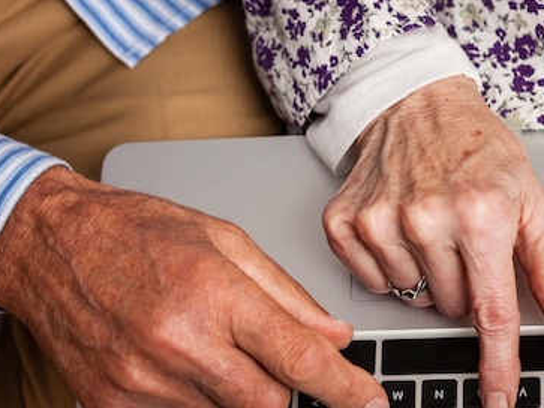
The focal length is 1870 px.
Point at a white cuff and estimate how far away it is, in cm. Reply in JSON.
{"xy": [381, 89], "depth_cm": 91.2}
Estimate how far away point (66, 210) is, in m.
0.89
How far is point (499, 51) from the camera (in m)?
0.93
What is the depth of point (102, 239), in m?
0.88
